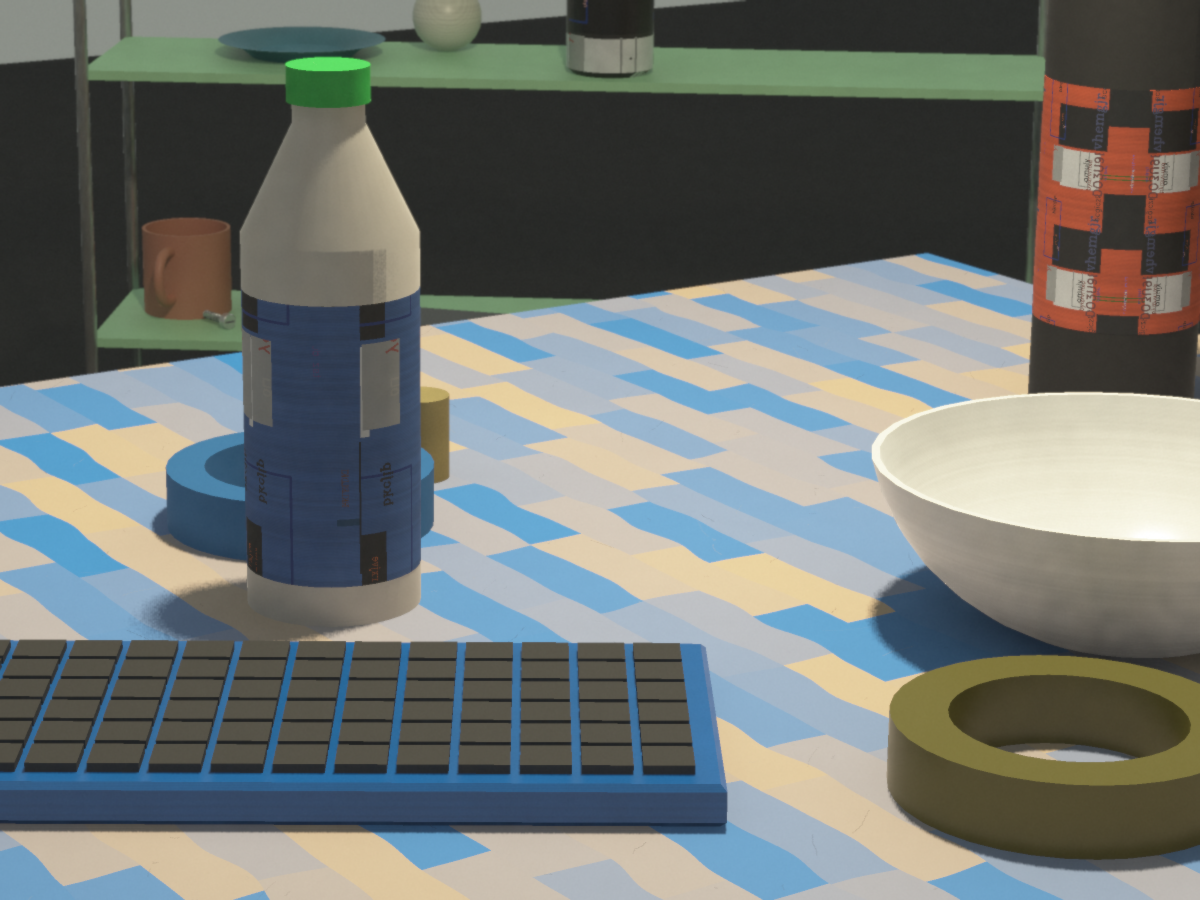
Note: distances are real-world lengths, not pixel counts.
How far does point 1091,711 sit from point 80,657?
1.105 feet

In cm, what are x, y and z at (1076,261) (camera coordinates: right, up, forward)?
(21.3, 8.4, 139.6)

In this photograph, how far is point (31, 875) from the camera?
0.918m

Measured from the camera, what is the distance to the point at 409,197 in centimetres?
488.1

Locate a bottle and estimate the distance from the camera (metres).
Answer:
(331,367), 1.103 metres

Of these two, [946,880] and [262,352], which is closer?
[946,880]

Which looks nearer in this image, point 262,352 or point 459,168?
point 262,352

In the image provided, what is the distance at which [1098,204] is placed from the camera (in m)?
1.384

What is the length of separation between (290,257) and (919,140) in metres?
4.379

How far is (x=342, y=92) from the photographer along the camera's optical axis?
3.589 feet

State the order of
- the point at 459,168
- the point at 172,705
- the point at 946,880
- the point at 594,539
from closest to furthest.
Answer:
the point at 946,880 < the point at 172,705 < the point at 594,539 < the point at 459,168

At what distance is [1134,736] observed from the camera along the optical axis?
3.338 ft

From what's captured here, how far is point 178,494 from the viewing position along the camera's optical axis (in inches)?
47.93

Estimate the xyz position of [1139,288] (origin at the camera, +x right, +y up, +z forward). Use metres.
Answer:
(0.240, 0.072, 1.391)

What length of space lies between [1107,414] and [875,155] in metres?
4.079

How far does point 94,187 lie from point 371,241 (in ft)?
12.828

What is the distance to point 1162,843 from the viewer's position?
94.2 cm

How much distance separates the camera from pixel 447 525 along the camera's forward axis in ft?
4.092
